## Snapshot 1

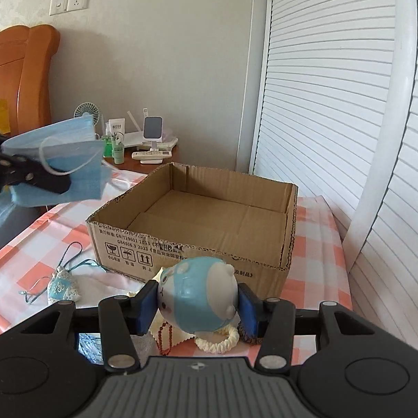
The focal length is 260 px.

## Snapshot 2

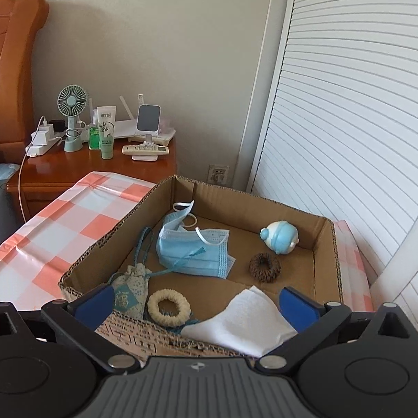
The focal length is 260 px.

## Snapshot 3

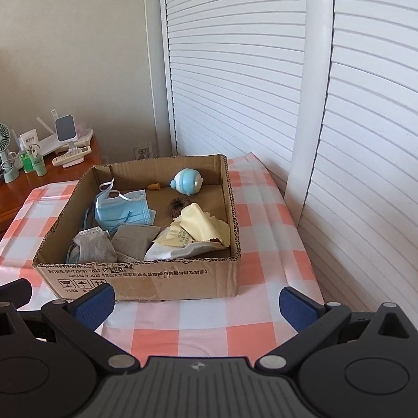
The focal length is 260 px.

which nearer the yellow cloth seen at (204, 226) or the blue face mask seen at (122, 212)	the yellow cloth
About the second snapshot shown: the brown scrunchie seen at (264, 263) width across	1.7 inches
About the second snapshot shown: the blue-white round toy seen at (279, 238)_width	1.9 inches
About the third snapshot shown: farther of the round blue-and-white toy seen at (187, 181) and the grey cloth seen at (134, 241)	the round blue-and-white toy
